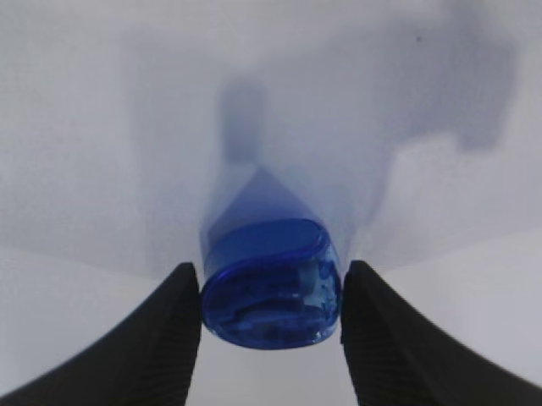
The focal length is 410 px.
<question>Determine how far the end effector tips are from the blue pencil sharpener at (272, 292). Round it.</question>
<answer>approximately 1 centimetre</answer>
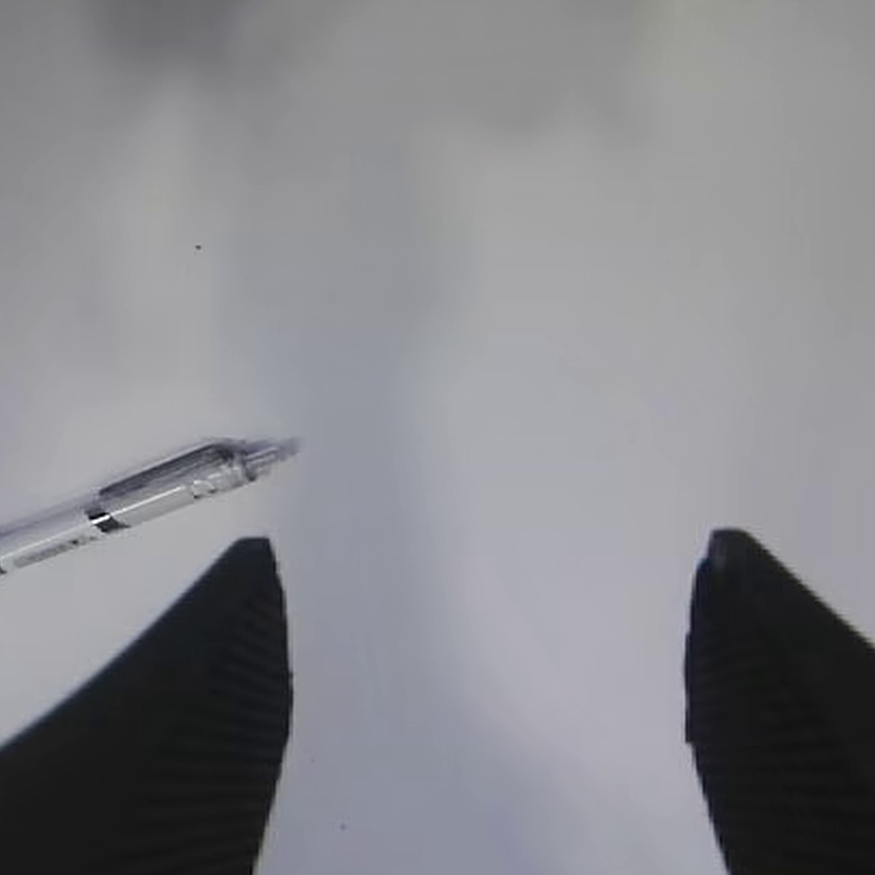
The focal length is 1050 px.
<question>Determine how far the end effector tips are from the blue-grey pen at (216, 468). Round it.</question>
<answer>approximately 23 centimetres</answer>
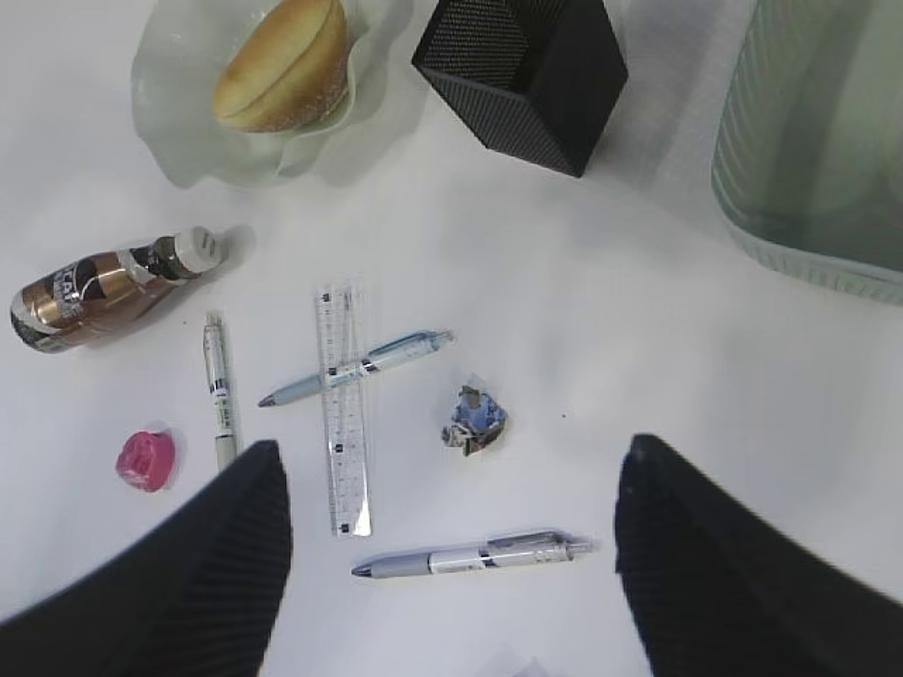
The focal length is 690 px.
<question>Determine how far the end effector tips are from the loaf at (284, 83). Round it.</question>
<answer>approximately 41 centimetres</answer>
